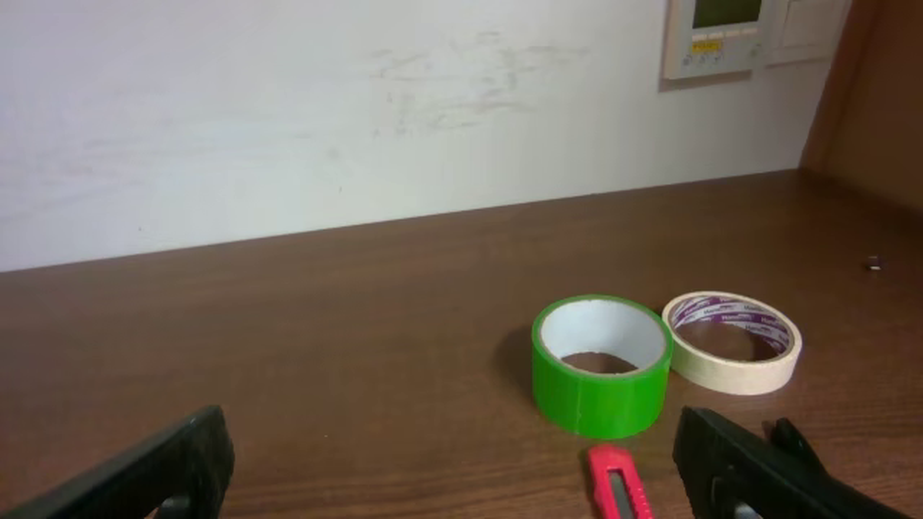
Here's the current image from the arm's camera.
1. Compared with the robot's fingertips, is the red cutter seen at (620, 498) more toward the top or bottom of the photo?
bottom
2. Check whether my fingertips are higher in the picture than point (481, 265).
no
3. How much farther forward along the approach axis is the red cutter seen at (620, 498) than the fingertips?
104 mm
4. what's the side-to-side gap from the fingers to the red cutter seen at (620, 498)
right 88 mm
